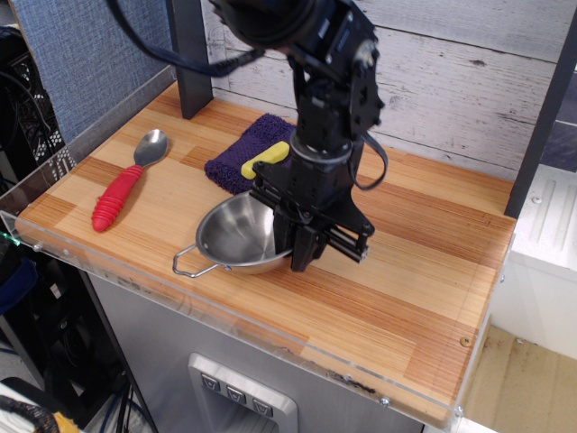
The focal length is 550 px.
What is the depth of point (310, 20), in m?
0.227
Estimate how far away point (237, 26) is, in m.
0.231
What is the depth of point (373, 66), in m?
0.304
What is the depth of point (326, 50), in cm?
26.7
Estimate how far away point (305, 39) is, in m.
0.254
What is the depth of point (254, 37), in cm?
23.4
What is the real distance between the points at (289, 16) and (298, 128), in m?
0.122
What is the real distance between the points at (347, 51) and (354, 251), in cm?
14.2
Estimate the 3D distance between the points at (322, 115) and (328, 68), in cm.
5.2
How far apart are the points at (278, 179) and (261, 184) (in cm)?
2.4
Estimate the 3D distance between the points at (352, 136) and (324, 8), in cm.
9.4
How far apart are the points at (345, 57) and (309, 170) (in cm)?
9.1
